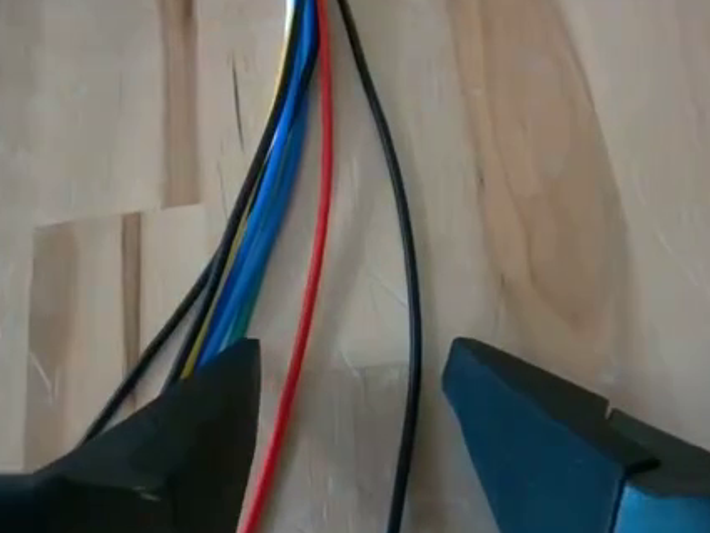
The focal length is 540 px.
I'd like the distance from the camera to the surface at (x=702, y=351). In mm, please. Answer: I'd say 110 millimeters.
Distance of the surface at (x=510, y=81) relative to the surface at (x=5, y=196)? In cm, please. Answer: Roughly 12.3 centimeters.
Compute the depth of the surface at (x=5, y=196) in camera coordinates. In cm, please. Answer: That's 12.5 centimeters.
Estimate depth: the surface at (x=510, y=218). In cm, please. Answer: About 11.8 centimeters.
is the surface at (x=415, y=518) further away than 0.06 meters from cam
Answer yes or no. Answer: yes
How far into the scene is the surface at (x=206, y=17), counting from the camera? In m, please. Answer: Around 0.135 meters.
